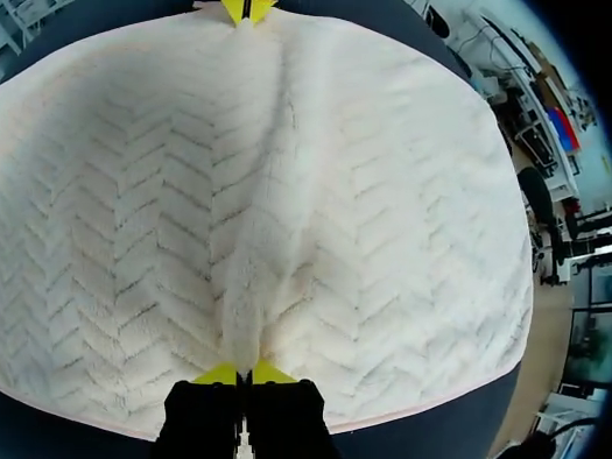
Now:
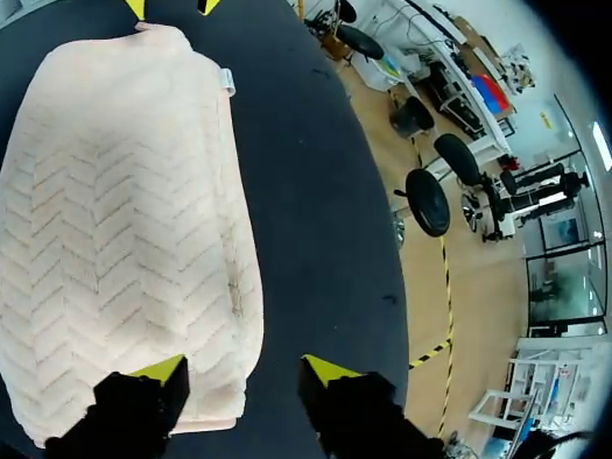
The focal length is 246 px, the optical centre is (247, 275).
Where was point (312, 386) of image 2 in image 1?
on the gripper
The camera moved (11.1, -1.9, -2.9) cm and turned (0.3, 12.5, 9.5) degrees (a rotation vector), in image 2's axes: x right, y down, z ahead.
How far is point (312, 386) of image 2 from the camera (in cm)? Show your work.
Match in image 1: it moves with the camera, so can't triangulate
Depth ≈ 8.6 cm
